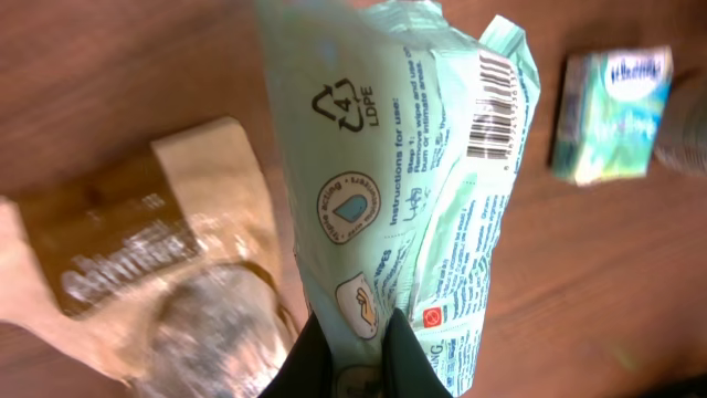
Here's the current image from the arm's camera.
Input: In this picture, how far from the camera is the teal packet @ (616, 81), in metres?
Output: 0.198
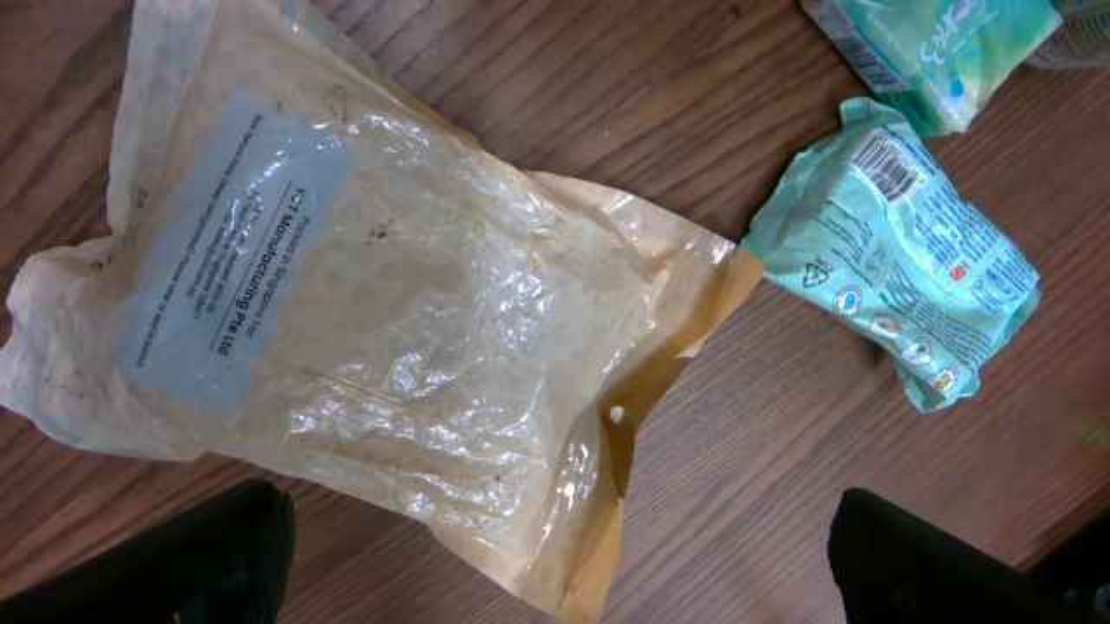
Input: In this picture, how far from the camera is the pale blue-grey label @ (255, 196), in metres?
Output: 0.141
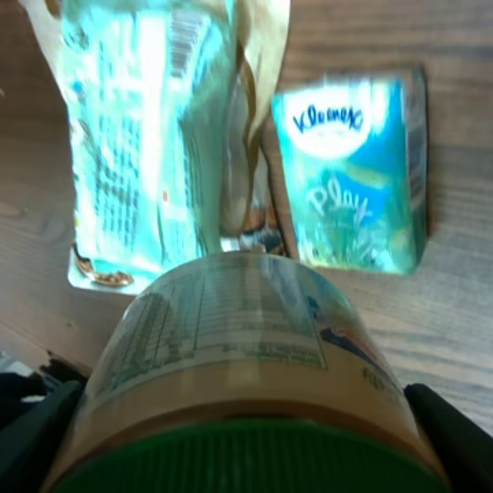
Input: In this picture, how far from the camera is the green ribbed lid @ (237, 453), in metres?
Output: 0.059
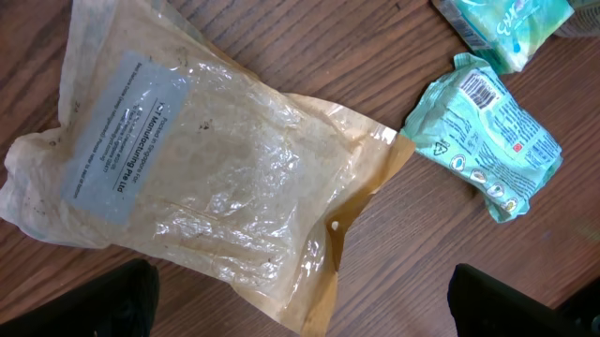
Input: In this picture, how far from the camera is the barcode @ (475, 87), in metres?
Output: 0.201
